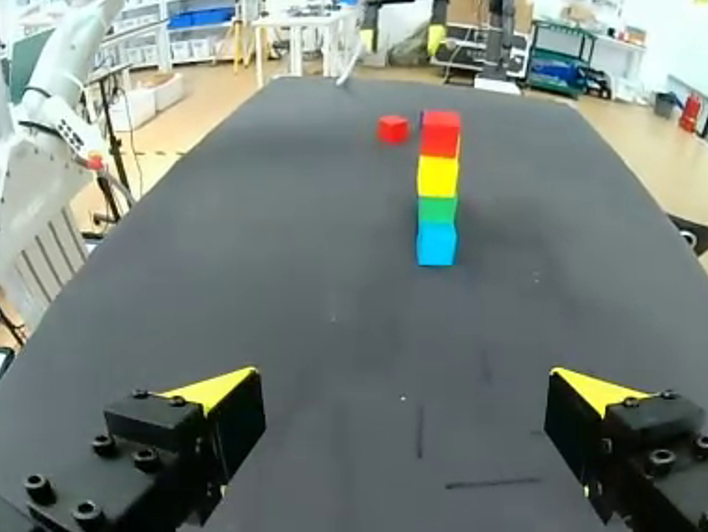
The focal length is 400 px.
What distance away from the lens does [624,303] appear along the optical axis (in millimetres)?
289

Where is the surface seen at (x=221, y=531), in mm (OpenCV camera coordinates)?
(-81, 148, 177)

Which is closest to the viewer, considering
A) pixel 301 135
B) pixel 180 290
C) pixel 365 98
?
pixel 180 290

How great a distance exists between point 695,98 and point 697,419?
4627 mm

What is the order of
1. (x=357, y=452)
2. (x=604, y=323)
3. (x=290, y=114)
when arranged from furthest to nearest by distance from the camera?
(x=290, y=114)
(x=604, y=323)
(x=357, y=452)

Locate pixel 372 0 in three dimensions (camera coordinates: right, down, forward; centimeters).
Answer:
(1.3, -39.5, 49.6)

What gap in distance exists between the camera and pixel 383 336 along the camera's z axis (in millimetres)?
284

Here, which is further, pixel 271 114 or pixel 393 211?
pixel 271 114

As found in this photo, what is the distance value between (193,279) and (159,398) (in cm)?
27.2

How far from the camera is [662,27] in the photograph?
2.786 meters

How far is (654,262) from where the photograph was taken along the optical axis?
0.326m

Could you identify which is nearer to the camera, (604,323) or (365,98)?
(604,323)

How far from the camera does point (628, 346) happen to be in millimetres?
254

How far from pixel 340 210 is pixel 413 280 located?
0.409ft

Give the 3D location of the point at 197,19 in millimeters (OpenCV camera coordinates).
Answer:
(-2093, -2956, 3939)

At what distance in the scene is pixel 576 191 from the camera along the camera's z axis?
1.426ft

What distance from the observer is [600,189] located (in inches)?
17.17

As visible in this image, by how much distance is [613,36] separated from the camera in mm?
3071

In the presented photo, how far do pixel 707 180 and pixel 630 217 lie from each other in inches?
113.37

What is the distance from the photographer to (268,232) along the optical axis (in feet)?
1.256

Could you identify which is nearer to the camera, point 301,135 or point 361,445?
point 361,445

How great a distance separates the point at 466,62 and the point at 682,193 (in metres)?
2.321

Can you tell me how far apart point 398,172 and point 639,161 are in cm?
268.5
